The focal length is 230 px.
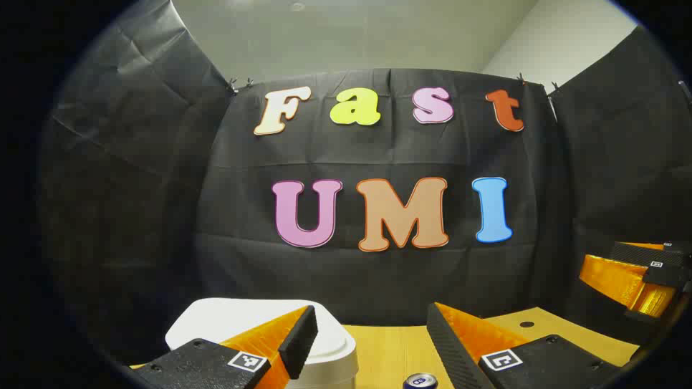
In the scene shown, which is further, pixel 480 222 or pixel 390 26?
pixel 390 26

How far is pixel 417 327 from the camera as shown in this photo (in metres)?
0.640

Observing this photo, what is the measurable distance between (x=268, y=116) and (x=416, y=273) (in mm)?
982

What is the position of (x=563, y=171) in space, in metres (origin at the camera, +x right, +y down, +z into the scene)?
(0.896, -0.116, 0.612)

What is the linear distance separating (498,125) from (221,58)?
239.9 centimetres

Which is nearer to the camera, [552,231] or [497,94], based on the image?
[552,231]

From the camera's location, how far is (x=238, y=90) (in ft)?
3.416

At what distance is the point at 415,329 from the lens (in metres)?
0.621

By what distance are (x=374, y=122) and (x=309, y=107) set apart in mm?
318

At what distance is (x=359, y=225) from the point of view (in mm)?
789

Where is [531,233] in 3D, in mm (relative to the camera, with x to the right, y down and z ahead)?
(719, 173, 652)

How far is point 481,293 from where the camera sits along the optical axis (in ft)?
2.171

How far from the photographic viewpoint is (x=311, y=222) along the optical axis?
2.700 ft

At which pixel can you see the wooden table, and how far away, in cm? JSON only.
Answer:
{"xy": [395, 359], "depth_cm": 43.6}

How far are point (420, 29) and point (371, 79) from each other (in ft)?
3.712

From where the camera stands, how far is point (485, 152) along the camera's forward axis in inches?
30.00

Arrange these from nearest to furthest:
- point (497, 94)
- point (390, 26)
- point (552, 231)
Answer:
point (552, 231)
point (497, 94)
point (390, 26)

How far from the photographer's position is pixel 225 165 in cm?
91.8
